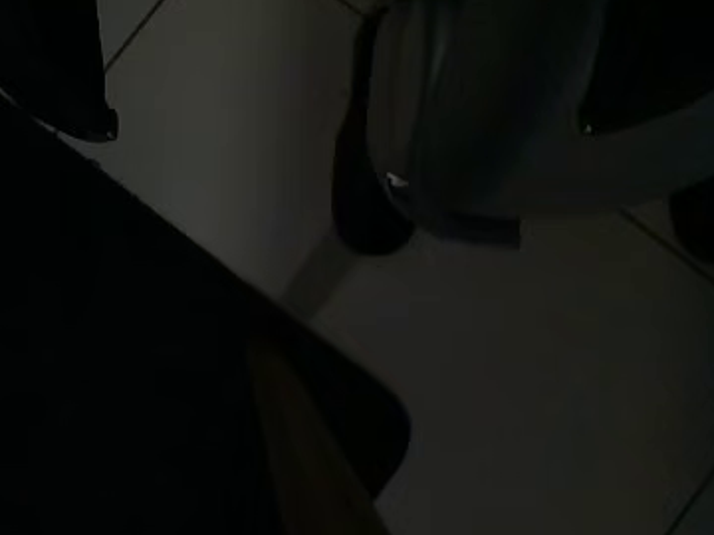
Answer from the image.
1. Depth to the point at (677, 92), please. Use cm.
10.2 cm
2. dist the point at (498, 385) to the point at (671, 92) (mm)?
568 mm
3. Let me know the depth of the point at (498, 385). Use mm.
652 mm
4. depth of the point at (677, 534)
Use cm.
66.8 cm
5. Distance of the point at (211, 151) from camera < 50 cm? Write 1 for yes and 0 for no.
0
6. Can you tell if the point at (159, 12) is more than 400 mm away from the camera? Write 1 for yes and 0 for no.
1
